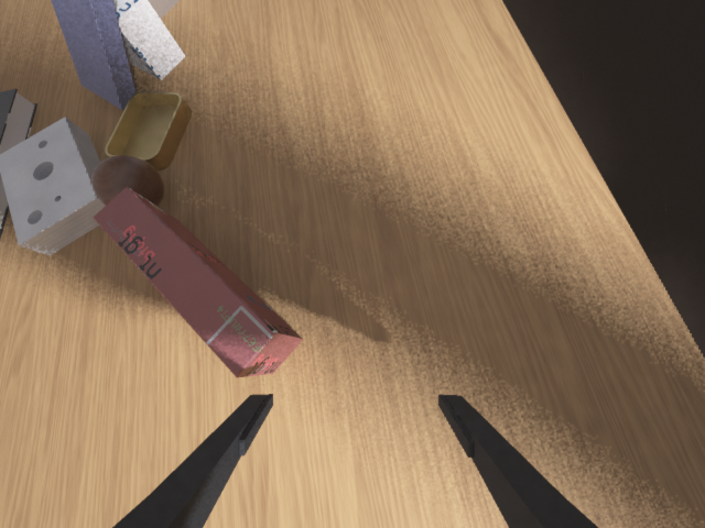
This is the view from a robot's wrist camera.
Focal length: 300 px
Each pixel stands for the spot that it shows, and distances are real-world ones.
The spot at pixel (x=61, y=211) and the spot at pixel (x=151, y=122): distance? 10 cm
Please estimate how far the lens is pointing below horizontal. 71°
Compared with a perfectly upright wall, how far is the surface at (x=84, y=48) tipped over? 34°
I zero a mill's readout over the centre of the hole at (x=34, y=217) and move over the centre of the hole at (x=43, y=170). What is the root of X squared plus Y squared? 4 cm
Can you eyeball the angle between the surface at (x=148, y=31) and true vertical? 0°
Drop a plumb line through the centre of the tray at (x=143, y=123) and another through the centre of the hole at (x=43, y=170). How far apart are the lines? 8 cm
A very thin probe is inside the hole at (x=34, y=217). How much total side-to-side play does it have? 1 cm
